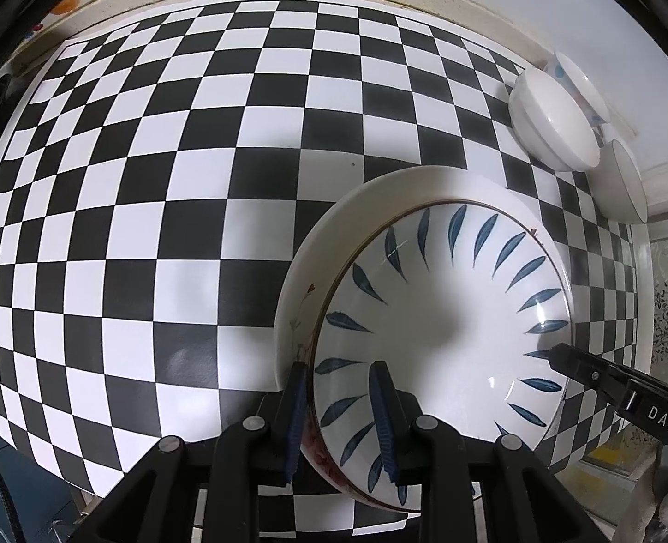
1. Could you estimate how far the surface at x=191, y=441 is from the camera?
5.3 inches
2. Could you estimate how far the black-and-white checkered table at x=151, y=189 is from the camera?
6.0 inches
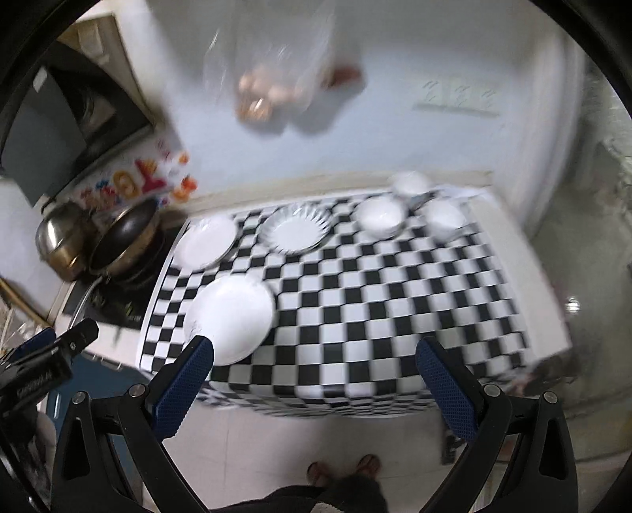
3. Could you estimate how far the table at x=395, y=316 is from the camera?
16.5 inches
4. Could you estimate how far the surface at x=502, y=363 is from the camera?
12.3 inches
